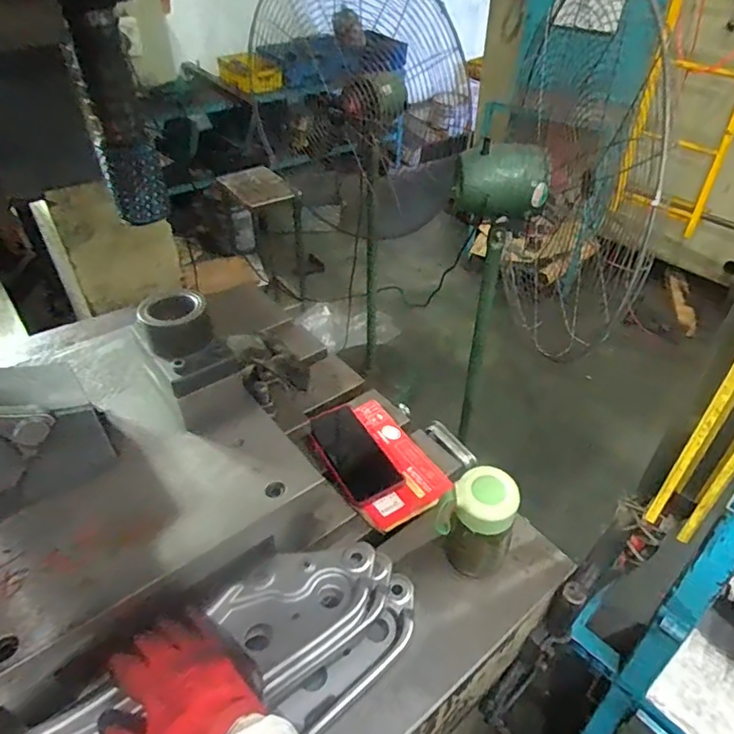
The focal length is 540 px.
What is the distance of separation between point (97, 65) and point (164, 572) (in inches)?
16.64

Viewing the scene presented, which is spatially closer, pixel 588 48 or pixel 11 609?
pixel 11 609

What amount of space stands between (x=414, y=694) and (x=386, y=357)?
195.2 centimetres

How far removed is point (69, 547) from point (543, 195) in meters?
1.016

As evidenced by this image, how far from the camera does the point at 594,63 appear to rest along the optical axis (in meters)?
1.088

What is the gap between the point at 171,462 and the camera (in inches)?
23.50

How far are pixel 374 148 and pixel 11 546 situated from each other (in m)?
1.507

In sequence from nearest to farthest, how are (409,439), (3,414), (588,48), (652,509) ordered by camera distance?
(3,414), (652,509), (409,439), (588,48)

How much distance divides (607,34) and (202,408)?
1088 millimetres

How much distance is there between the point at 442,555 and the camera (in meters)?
0.644

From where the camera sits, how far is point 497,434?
1920mm

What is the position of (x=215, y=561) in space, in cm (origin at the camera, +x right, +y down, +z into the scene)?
(-14.4, 18.7, 53.0)

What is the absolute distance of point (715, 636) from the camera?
82.8 centimetres

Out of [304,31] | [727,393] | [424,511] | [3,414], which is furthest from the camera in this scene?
[304,31]

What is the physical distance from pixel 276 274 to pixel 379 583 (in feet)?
7.166

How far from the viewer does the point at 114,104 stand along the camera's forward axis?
0.444 metres

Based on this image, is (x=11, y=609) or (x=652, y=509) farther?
(x=652, y=509)

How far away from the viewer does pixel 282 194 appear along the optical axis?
225.2cm

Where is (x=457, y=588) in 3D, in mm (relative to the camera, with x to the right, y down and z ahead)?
(105, 254, 620)

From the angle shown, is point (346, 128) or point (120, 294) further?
point (346, 128)

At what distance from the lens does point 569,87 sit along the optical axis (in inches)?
44.23

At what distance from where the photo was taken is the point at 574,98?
1133 millimetres

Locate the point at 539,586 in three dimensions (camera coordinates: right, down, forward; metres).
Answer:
(0.197, 0.250, 0.608)
